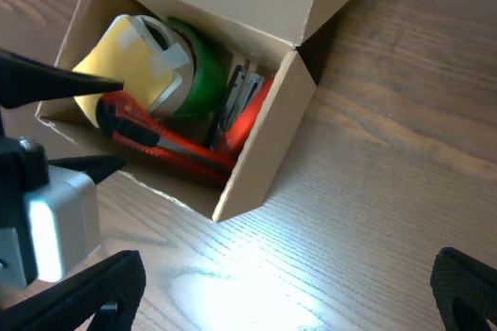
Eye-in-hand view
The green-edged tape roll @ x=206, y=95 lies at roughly 290 mm from the camera.
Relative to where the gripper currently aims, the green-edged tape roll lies 77 mm left and 7 mm up.
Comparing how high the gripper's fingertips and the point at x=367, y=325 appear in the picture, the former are higher.
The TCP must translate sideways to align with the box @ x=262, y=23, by 17 mm left.
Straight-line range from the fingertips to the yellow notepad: 217 mm.
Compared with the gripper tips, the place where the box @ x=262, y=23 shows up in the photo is higher.
